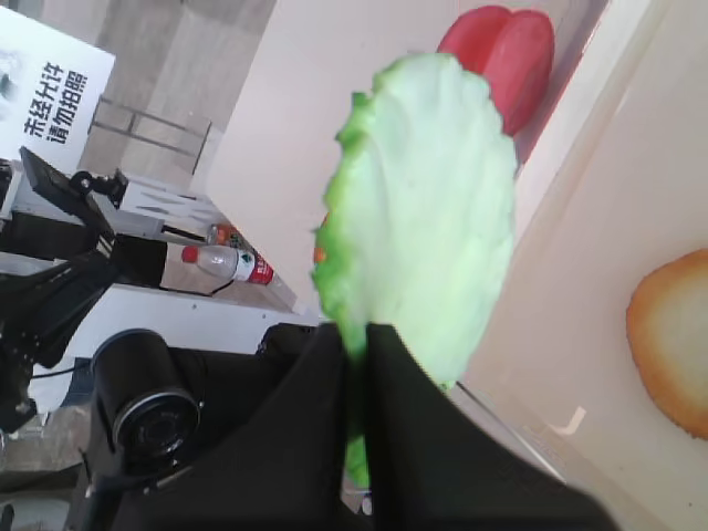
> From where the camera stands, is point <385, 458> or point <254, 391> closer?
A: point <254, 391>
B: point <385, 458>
B
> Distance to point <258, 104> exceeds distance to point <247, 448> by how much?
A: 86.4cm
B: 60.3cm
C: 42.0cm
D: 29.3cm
B
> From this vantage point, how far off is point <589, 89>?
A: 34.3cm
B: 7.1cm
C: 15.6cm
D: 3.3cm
A
